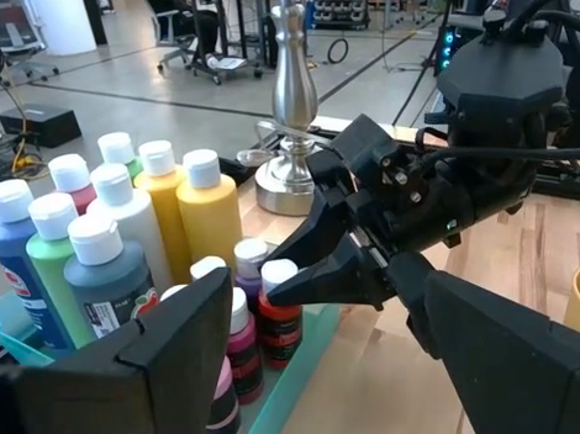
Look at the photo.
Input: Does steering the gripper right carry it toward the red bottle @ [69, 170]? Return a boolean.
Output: false
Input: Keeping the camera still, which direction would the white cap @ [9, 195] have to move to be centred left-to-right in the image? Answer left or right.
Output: right
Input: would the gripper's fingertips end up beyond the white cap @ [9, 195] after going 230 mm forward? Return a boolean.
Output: true
